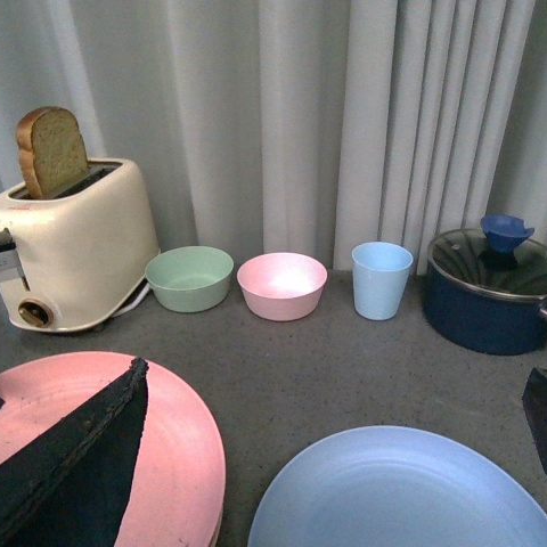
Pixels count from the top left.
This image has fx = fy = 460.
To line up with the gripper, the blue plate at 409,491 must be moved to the left in this image.
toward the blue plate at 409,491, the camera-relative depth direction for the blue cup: closer
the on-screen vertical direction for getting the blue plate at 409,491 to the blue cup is up
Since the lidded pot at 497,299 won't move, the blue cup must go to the right in the image to meet it.
